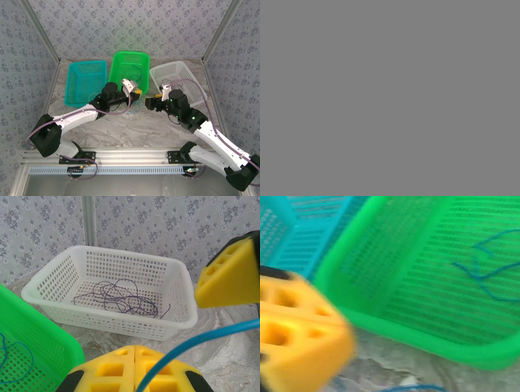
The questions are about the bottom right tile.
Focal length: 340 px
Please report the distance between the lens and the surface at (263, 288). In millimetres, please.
About 139 millimetres.
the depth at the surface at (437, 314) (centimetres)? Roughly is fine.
About 42 centimetres.
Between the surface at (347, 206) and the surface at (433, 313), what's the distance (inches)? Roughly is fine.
About 7 inches.
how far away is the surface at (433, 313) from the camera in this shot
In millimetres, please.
About 420 millimetres.
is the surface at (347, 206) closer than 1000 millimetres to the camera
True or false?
True.
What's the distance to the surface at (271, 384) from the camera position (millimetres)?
About 118 millimetres.
